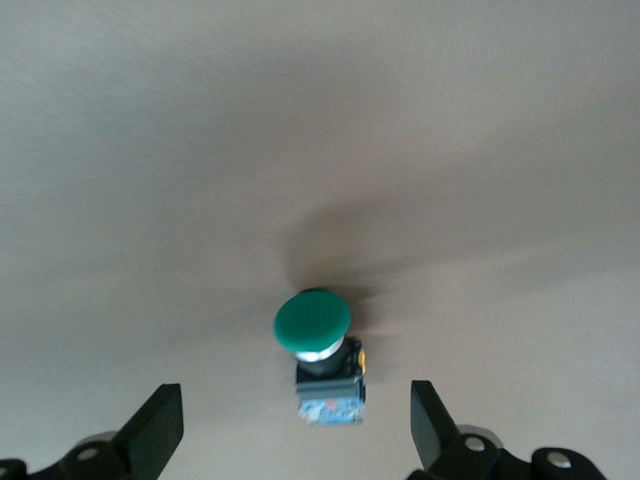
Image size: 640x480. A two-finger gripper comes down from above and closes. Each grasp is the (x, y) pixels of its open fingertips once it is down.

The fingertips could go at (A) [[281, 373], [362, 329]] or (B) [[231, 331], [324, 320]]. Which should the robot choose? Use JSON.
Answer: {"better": "A", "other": "finger_hits_object"}

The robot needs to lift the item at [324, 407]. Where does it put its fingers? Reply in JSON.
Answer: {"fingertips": [[278, 354], [381, 344]]}

